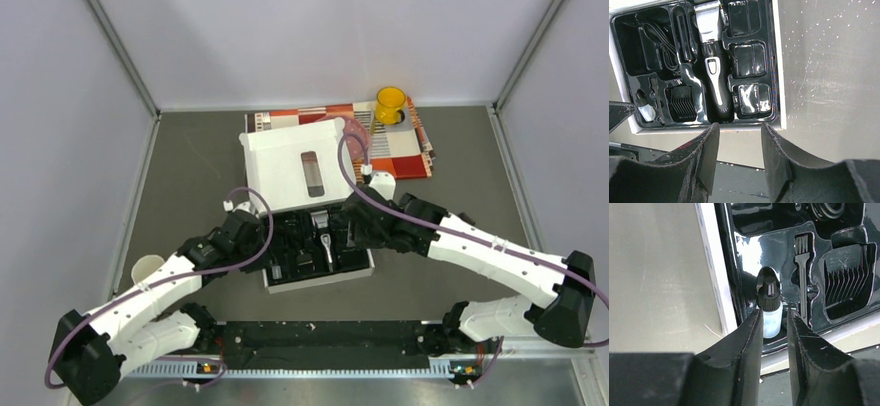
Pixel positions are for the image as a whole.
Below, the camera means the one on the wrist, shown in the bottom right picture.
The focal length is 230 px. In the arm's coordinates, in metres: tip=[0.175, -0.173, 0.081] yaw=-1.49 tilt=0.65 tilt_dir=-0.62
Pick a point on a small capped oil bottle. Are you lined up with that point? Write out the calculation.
Small capped oil bottle: at (769, 298)
Where the gripper would land if lowered vertically: (766, 306)
Gap right in the image ≈ 0.003 m
Gap up in the image ≈ 0.006 m
Image right, in the arm's axes = (cos(yaw), sin(yaw)) = (cos(-1.49), sin(-1.49)) = (0.081, -0.997)
Image up, in the arm's axes = (-sin(yaw), cos(yaw)) = (0.997, 0.081)
Move = gap right · image right + gap up · image up = 0.003 · (0.081, -0.997) + 0.006 · (0.997, 0.081) = (0.006, -0.003) m
New position = tip + move = (0.175, -0.173) + (0.006, -0.003) = (0.181, -0.176) m
Distance to move = √(0.006² + (-0.003)²) = 0.007 m
Lined up (within 0.02 m)? 0.007 < 0.02, so yes
